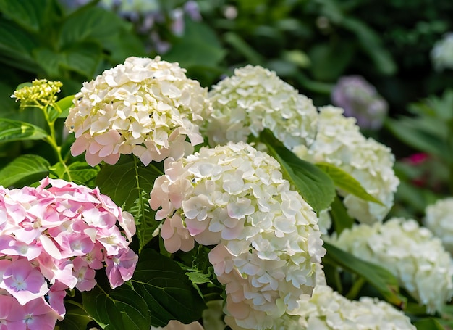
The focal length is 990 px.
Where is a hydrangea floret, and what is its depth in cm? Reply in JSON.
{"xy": [137, 113], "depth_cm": 104.3}
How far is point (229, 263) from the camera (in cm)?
100.0
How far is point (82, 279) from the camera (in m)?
0.974
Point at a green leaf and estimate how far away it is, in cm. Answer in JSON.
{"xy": [302, 174], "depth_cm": 118.9}
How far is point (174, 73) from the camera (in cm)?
112.8
